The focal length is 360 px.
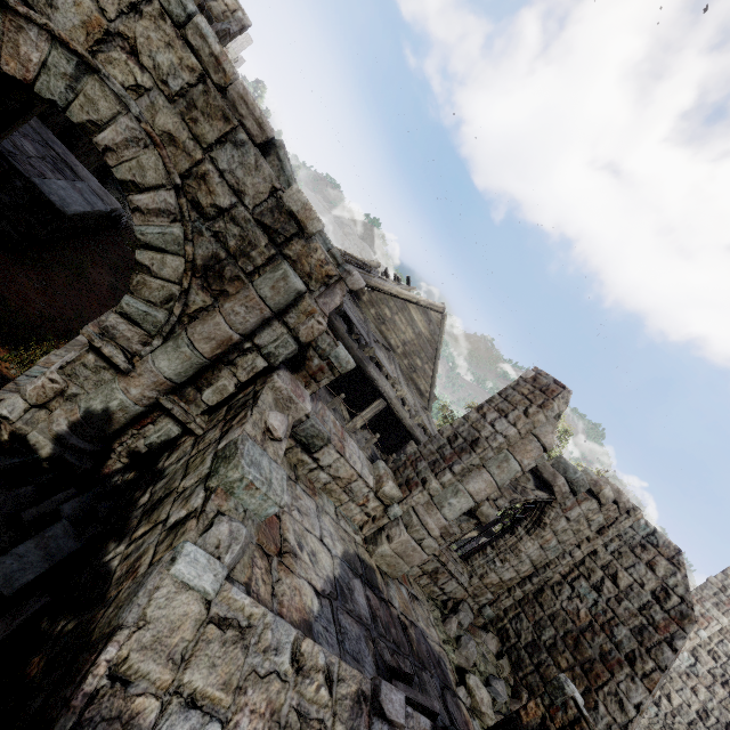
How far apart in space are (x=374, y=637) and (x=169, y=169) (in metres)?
6.80

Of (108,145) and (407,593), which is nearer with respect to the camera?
(108,145)

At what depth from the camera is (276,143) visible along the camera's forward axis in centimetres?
412

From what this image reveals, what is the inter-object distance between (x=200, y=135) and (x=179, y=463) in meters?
3.76

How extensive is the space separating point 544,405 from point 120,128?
8142 millimetres

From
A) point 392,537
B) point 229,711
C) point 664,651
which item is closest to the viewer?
point 229,711

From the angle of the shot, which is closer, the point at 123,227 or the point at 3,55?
the point at 3,55

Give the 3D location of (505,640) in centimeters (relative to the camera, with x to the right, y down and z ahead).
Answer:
(379, 741, 981)

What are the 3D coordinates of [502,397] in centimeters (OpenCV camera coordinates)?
(324, 77, 859)

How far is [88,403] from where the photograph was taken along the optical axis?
4.48 m

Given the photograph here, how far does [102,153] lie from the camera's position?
3.69 metres

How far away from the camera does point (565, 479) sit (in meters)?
9.27

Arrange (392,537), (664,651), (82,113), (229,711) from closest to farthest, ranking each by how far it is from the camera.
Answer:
1. (229,711)
2. (82,113)
3. (392,537)
4. (664,651)

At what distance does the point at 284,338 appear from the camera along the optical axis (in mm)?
4875

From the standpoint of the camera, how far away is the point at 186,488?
12.8 feet

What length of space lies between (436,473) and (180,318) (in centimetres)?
593

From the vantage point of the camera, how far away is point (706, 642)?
14.6 meters

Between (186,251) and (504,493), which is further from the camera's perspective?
(504,493)

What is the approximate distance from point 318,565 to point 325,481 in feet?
6.76

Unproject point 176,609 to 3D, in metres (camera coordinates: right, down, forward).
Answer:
(-1.00, 1.30, 1.93)

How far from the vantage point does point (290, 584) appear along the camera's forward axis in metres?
4.50

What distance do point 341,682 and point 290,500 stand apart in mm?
3688

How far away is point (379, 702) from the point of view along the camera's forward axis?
2.47 metres
